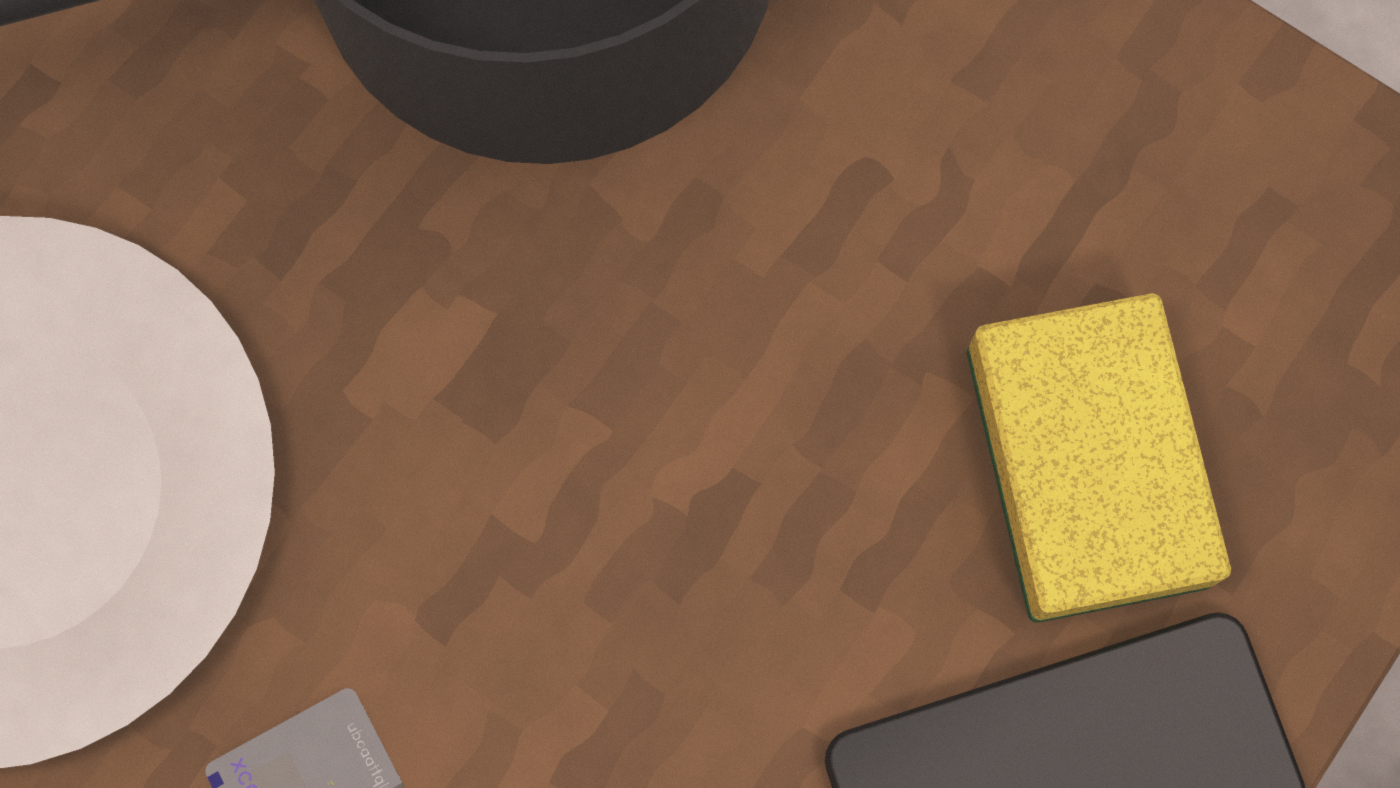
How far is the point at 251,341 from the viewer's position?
0.69 m

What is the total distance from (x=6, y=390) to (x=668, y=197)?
0.762 feet

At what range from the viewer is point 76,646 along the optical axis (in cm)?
66.3

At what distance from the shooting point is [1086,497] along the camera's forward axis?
65.5 centimetres

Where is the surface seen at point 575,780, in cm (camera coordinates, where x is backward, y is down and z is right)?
(-66.0, 12.4, -4.0)

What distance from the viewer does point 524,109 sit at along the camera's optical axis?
2.158 feet

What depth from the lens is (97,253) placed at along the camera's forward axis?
2.255 feet

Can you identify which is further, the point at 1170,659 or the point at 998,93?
the point at 998,93

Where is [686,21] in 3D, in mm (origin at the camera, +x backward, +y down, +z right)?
(-631, -115, -4)

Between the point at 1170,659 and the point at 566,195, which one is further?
the point at 566,195

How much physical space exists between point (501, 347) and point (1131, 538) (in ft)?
0.71

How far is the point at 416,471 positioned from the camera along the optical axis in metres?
0.68

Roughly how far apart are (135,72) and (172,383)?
117mm

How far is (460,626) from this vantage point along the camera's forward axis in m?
0.67

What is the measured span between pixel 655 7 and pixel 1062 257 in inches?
6.56

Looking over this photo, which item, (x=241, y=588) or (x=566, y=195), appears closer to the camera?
(x=241, y=588)

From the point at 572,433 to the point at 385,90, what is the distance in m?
0.13

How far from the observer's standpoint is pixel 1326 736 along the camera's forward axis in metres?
0.66

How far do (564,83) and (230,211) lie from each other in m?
0.14

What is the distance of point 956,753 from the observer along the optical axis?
25.75 inches

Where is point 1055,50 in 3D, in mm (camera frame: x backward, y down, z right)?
(-720, -121, 125)
